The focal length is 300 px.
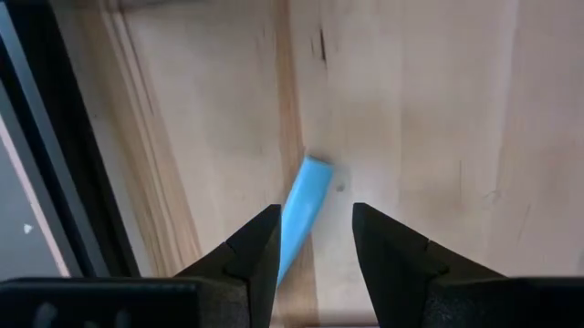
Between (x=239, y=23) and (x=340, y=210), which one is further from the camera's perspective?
(x=340, y=210)

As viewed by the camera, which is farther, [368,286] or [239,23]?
[239,23]

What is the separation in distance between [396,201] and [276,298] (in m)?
0.08

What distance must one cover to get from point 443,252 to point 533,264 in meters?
0.12

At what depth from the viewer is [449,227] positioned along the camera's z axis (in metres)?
0.14

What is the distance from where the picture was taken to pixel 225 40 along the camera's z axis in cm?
11.6

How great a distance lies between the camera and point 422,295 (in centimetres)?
6.2

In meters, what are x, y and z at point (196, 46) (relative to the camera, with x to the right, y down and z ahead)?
(-0.039, -0.048, 0.117)

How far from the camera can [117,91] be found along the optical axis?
12.4 centimetres

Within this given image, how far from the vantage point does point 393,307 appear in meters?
0.07

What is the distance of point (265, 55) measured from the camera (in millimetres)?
118

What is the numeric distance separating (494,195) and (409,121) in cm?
5.6

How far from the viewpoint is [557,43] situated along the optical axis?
0.11 meters

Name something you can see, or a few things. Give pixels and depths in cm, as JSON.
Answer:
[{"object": "light blue-handled spoon", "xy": [306, 197], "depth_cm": 13.2}]

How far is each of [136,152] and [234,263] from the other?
3.81 inches

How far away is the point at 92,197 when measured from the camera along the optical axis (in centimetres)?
13.1

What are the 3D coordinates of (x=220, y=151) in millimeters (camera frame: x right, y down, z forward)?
(-33, -7, 133)

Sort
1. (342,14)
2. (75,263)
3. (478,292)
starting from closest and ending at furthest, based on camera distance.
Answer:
(478,292) → (342,14) → (75,263)
